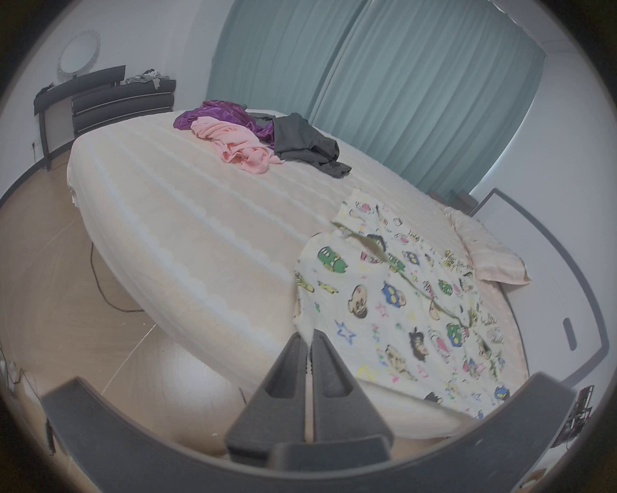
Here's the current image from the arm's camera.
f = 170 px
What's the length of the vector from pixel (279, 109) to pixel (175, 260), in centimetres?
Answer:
approx 188.7cm
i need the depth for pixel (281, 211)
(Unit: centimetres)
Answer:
It's 28.4cm away.
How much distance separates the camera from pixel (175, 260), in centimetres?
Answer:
Estimated at 16.1cm.
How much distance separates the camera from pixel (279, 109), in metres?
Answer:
About 1.399m from the camera.
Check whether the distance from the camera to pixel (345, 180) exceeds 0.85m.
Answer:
no
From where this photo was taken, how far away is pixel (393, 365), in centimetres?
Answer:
It's 14.9cm away.
